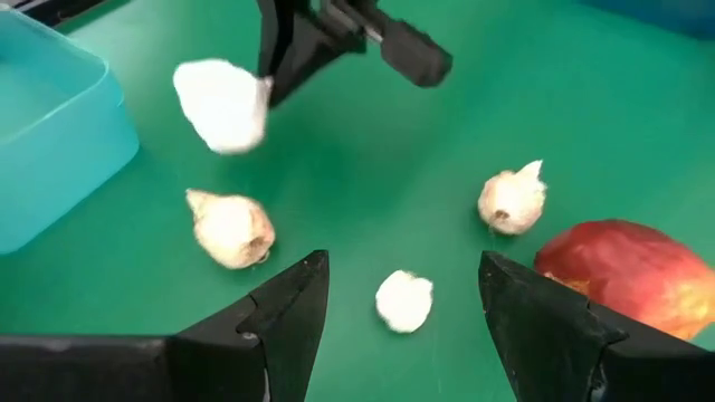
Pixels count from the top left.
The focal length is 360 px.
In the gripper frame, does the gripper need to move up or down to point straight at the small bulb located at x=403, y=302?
Move the gripper down.
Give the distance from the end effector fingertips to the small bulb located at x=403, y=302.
It measures 9.7 cm.
